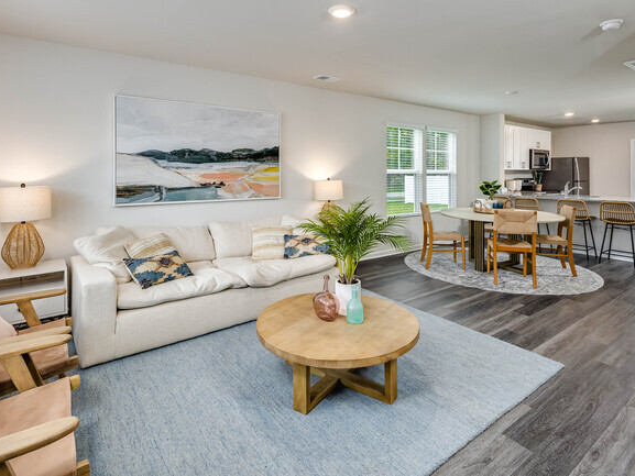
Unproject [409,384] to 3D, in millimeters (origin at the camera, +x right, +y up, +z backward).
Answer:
(591, -932, -2388)

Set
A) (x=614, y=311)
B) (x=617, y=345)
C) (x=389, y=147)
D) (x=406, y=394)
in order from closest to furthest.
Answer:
(x=406, y=394)
(x=617, y=345)
(x=614, y=311)
(x=389, y=147)

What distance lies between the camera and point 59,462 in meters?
1.29

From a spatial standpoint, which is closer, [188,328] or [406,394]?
[406,394]

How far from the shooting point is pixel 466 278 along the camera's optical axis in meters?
4.72

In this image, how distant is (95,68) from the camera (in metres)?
3.64

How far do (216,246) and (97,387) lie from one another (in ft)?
6.19

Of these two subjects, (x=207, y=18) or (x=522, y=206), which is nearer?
(x=207, y=18)

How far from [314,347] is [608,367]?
2081 mm

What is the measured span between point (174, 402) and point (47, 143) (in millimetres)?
2684

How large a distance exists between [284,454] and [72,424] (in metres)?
0.97

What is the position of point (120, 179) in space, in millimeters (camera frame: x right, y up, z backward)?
(-1936, 576, -3810)

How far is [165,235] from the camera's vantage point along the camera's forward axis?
147 inches

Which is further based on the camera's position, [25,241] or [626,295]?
[626,295]

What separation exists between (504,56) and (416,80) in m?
1.17

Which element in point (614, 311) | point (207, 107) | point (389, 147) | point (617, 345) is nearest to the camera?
point (617, 345)

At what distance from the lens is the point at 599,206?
19.5ft

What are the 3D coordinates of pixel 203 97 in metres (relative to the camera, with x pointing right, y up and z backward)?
(-1.26, 1.56, -4.24)

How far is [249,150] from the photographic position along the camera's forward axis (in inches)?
179

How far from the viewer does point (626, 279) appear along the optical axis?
15.0 ft

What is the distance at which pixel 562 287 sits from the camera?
4.29 m

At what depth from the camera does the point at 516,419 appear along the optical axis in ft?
6.60

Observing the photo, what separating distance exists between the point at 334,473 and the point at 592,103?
7.16 meters
